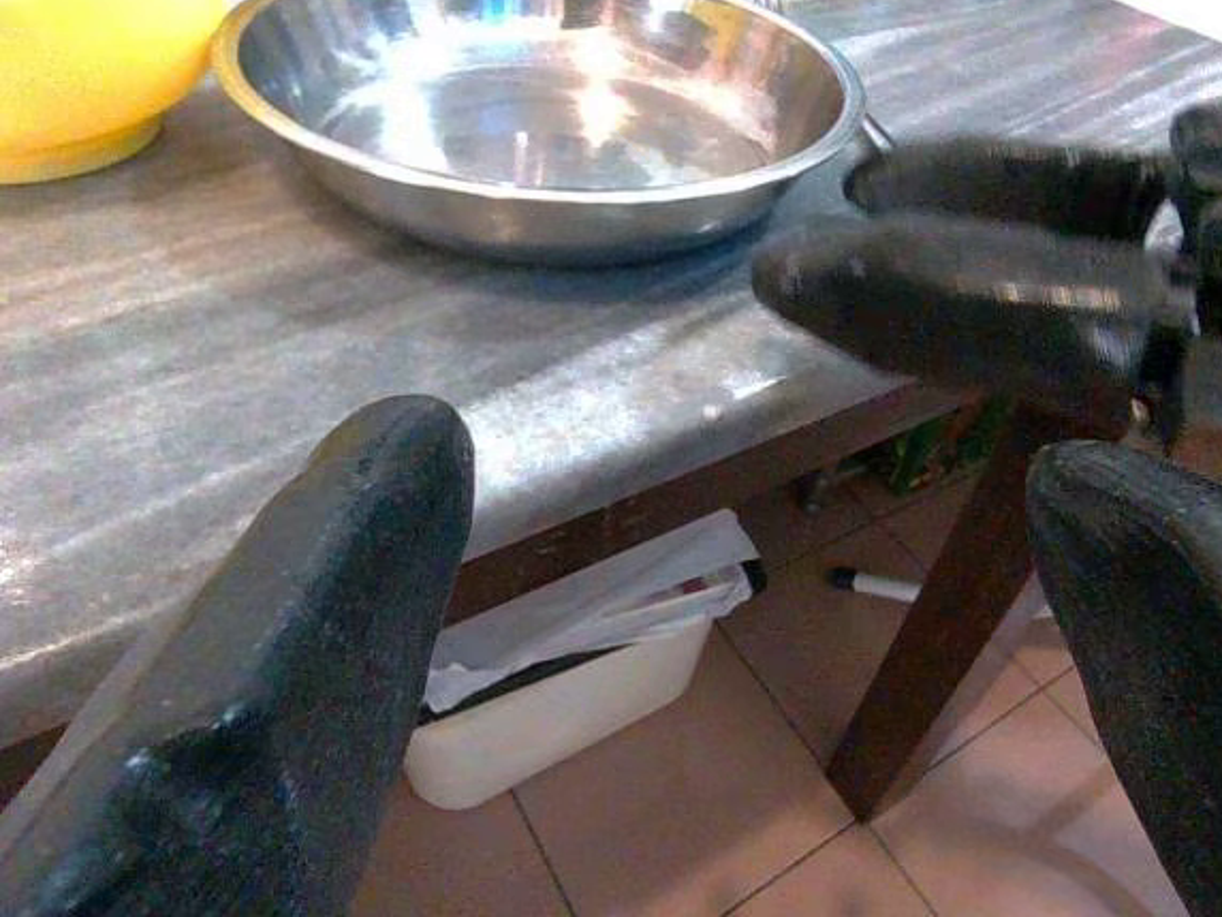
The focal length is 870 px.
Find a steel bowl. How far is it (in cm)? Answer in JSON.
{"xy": [524, 110], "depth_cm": 26.1}
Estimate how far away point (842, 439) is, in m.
0.223
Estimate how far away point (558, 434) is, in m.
0.172
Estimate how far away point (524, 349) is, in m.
0.189
